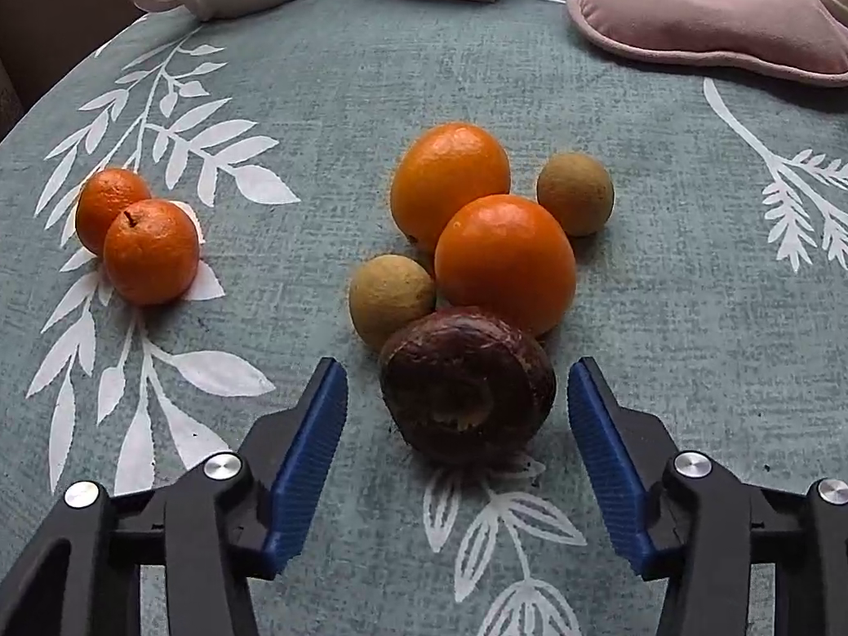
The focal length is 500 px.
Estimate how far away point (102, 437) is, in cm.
13.3
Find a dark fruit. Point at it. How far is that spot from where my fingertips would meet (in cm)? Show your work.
Where the fingertips would meet: at (457, 382), depth ≈ 12.9 cm
Dark fruit: at (465, 380), depth ≈ 11.1 cm
Forward = object depth - fingertip depth = 11.1 - 12.9 = -1.8 cm
Right of the fingertips ≈ 0.2 cm
Down from the fingertips ≈ -0.6 cm
Distance = sqrt(forward^2 + right^2 + down^2) = sqrt((-1.8)^2 + 0.2^2 + (-0.6)^2) = 1.9 cm
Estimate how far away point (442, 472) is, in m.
0.12
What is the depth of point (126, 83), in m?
0.29
